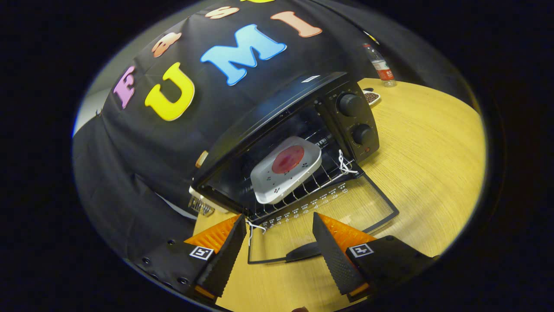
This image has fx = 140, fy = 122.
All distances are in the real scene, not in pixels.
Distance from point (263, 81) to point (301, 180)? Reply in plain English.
Approximately 546 millimeters.
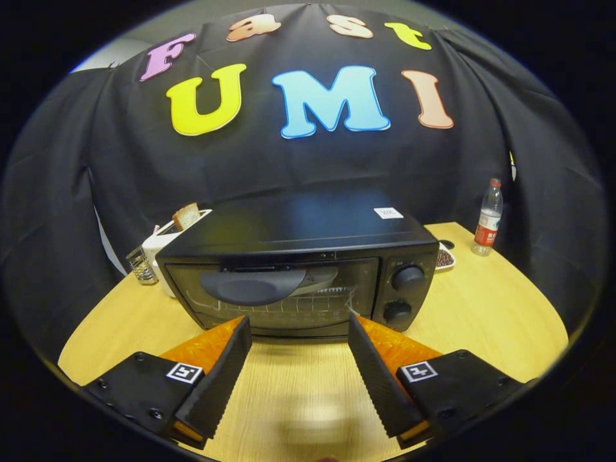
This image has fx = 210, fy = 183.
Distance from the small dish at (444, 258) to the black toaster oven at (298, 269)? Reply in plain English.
Approximately 359 millimeters.
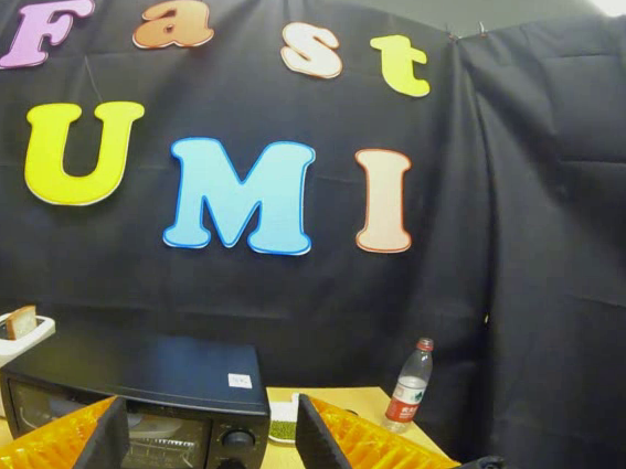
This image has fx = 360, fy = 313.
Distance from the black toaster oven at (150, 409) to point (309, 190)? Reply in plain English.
Approximately 720 millimeters.
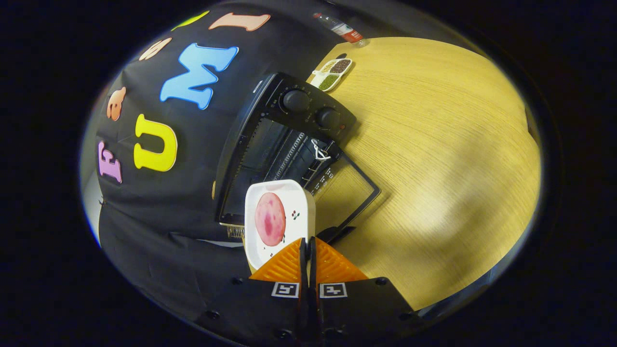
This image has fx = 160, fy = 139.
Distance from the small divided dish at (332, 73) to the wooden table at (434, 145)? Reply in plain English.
Approximately 361 millimeters.
